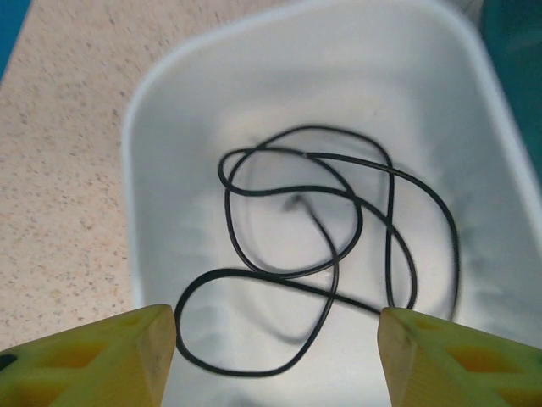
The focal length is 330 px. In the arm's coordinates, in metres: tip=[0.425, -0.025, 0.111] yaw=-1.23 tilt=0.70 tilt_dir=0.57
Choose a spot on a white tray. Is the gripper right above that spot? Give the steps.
White tray: pixel (135, 127)
Spot straight below the gripper: (309, 298)
Offset right in the image ≈ -0.077 m
Offset up in the image ≈ 0.084 m
Image right, in the arm's axes = (cos(yaw), sin(yaw)) = (cos(-1.23), sin(-1.23)) = (0.334, -0.942)
Image up, in the arm's axes = (-sin(yaw), cos(yaw)) = (0.942, 0.334)
Move = offset right * image right + offset up * image up = -0.077 * (0.334, -0.942) + 0.084 * (0.942, 0.334) = (0.053, 0.101) m
Goal = tip + move = (0.425, -0.025) + (0.053, 0.101) = (0.478, 0.076) m
Distance to move = sqrt(0.053^2 + 0.101^2) = 0.114 m
Lined up (within 0.02 m)? 0.114 >= 0.02, so no
